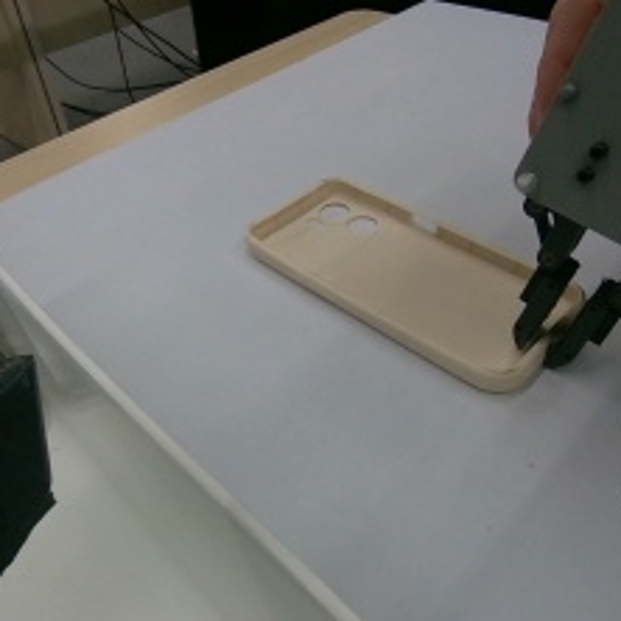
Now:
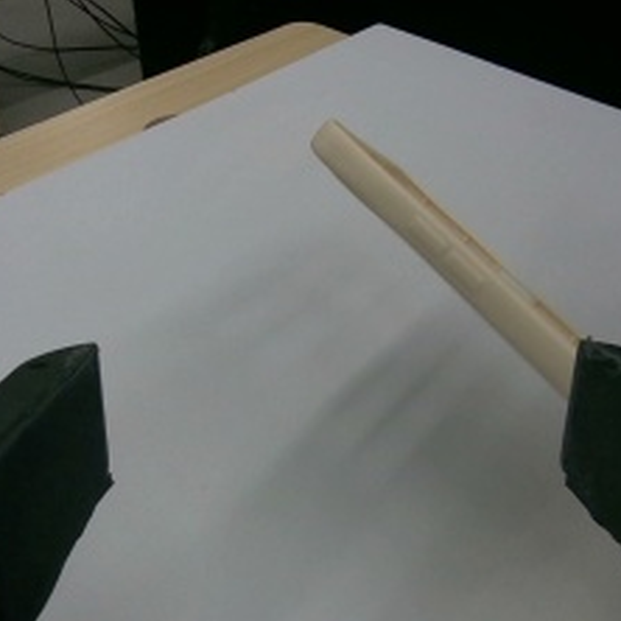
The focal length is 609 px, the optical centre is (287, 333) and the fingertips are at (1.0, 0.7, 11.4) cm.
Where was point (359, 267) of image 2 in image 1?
[424, 175]
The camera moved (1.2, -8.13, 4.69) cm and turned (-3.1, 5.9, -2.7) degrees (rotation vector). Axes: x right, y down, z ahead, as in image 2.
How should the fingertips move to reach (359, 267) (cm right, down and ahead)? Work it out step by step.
In image 1: (424, 175)
Lens distortion: small
Without the rotation = (424, 175) rotated by (3.1, -5.9, 2.7) degrees = (369, 148)
Shift in y = 148 - 267 = -119 px
Pixels from centre = 148 - 333 = -185 px
Depth = (focal length * move down - pixels from centre * move ahead) / shift = (609 * (-8.13) - (-185) * 4.69) / (-119) = (-4951.17 - (-867.65)) / (-119) = -4083.52 / (-119) = 34.3 cm
Right of the camera = (x - centre x) * depth / focal length = (359 - 287) * 34.3 / 609 = 4.1 cm
Down from the camera = (y - centre y) * depth / focal length = (267 - 333) * 34.3 / 609 = -3.7 cm
From the fingertips = (right, down, depth) - fingertips = (4.1, -3.7, 34.3) - (1.0, 0.7, 11.4) = (3.1, -4.4, 22.9) cm
Between the fingers? no
